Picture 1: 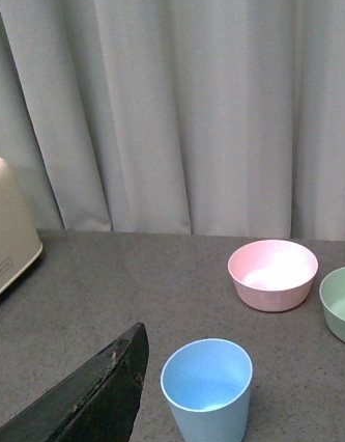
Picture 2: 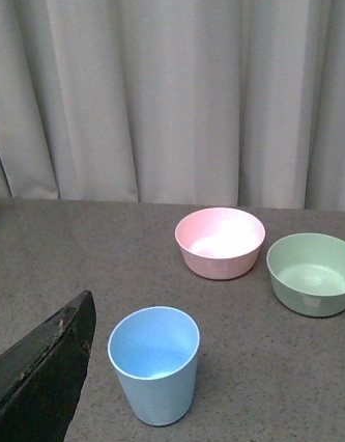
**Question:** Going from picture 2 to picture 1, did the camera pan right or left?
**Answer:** left

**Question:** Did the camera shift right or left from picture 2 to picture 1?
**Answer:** left

